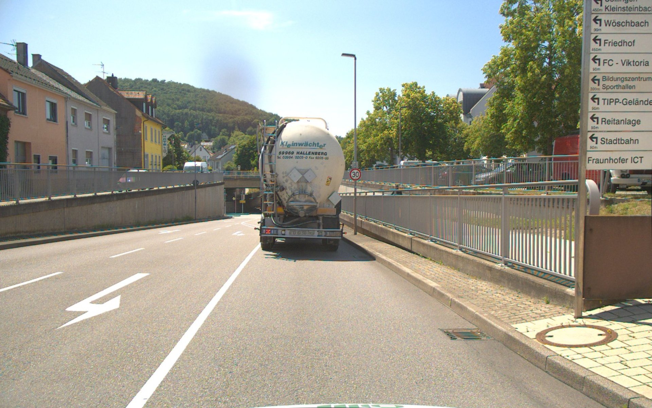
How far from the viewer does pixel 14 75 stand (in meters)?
32.7

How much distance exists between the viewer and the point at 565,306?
6675 mm

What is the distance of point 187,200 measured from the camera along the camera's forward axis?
1896 inches

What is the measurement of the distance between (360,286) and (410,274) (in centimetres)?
137

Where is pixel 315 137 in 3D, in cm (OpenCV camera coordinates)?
(-44, -171, 1547)

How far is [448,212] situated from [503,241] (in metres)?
3.33

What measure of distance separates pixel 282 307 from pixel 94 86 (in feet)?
204

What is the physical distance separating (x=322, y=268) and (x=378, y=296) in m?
4.06

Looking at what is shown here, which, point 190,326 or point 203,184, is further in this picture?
point 203,184

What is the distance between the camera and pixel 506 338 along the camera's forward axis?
19.7 ft

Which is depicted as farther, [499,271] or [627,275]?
[499,271]

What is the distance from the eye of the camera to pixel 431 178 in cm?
2869

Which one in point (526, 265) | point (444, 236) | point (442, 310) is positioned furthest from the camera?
point (444, 236)

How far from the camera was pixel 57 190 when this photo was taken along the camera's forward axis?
2180 cm

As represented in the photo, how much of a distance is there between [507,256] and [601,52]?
390cm

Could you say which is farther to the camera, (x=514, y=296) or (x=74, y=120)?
(x=74, y=120)

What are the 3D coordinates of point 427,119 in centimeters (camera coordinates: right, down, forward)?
(690, -559, 3951)

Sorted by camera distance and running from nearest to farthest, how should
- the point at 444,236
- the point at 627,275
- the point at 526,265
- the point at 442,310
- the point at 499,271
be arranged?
1. the point at 627,275
2. the point at 442,310
3. the point at 526,265
4. the point at 499,271
5. the point at 444,236

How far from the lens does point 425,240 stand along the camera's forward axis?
46.6ft

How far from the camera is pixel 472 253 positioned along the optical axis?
11.0 meters

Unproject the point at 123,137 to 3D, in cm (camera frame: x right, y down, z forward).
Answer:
(-2394, -690, 6316)

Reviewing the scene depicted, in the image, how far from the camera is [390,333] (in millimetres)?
6429

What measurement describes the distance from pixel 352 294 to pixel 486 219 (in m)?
2.83
